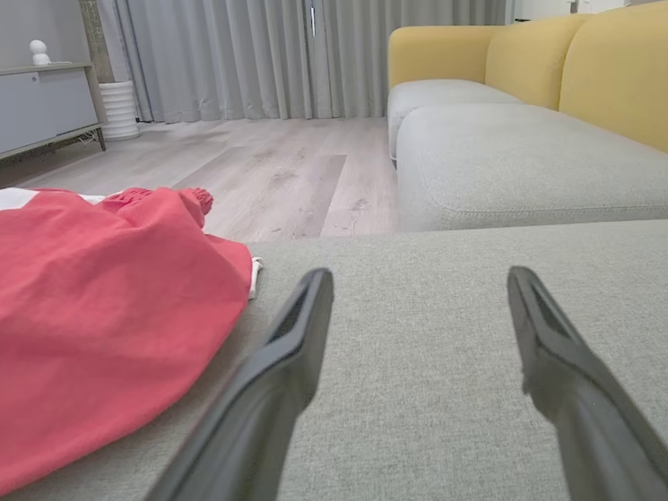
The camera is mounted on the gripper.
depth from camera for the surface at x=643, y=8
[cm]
104.2 centimetres

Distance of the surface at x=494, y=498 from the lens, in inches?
7.1 inches

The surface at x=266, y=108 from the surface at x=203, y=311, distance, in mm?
3697 millimetres

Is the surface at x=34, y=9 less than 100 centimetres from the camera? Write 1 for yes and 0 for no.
0

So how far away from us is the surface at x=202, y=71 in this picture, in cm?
367.0 centimetres

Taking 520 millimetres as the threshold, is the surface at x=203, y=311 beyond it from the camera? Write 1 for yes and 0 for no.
0

